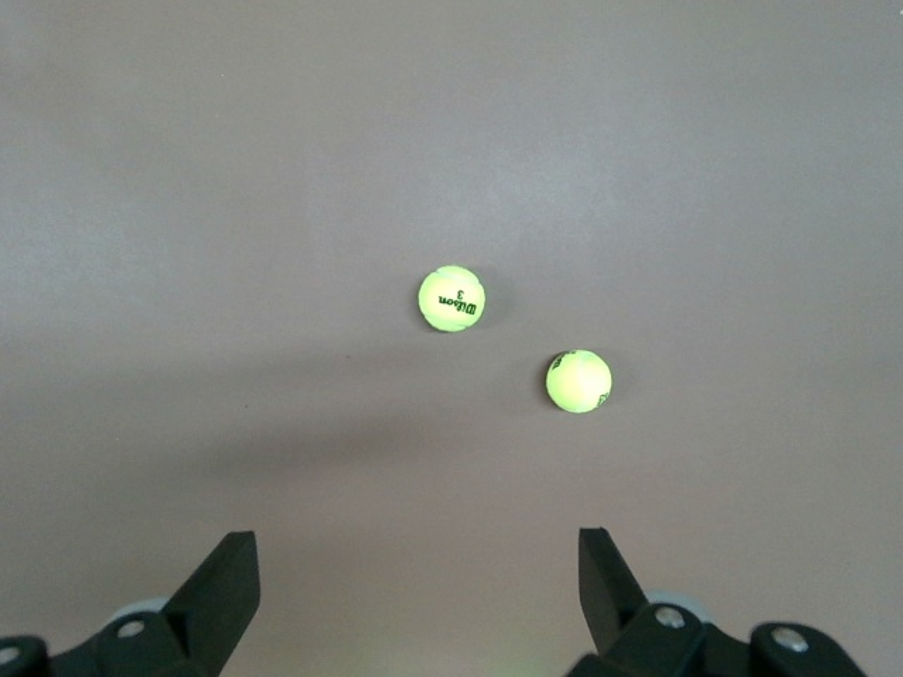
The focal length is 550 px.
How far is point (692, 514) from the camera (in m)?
0.654
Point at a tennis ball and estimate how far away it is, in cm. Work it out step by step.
Location: (453, 296)
Endpoints: (418, 298), (484, 298)
Size in pixels = 484 - 418 = 66 px
Real size: about 6.8 cm
Distance from the camera = focal length * real size / size in pixels = 550 * 6.8 / 66 = 56.7 cm
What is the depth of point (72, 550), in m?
0.642
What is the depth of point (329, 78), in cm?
57.4
